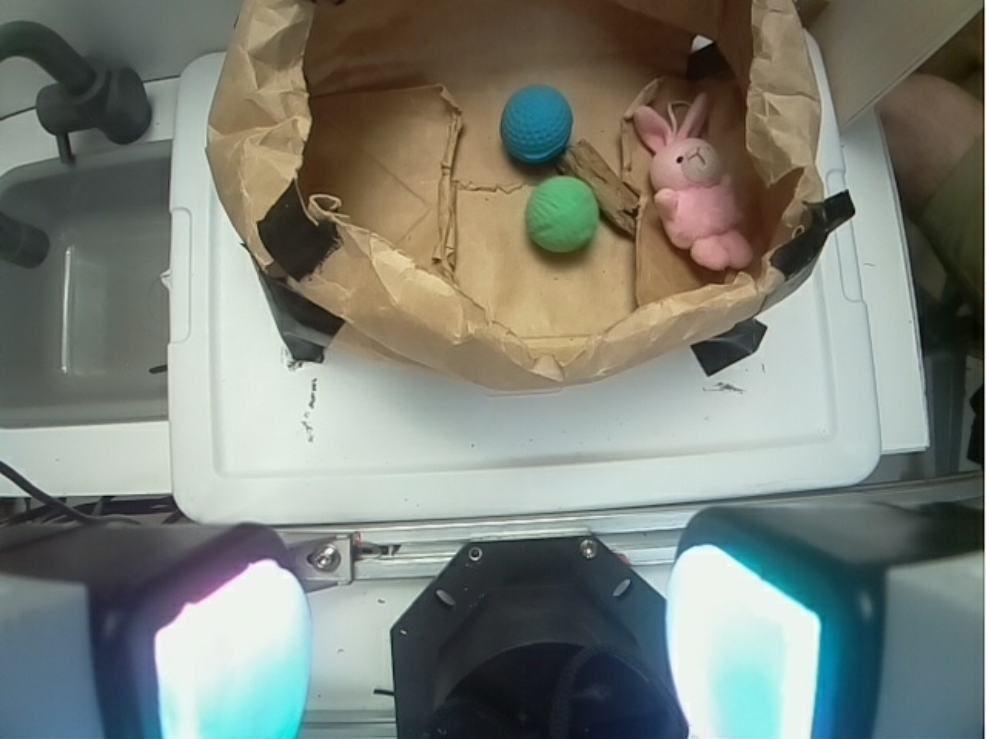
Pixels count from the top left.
Query: How far away from the viewer does the blue ball at (538, 123) sit (centimeters)? Reply in plain English.
Result: About 26.2 centimeters from the camera.
Query: how wide would u say the green ball at (561, 213) is
Answer in centimeters. Reply in plain English.
Result: Probably around 4.0 centimeters.
Query: With the gripper opened to 8 centimeters, will the blue ball at (538, 123) fit between the fingers? Reply YES or NO.
Result: YES
Query: Next: the green ball at (561, 213) or the crumpled paper bag at (462, 331), which is closer to the camera? Reply in plain English.
Result: The nearer one is the crumpled paper bag.
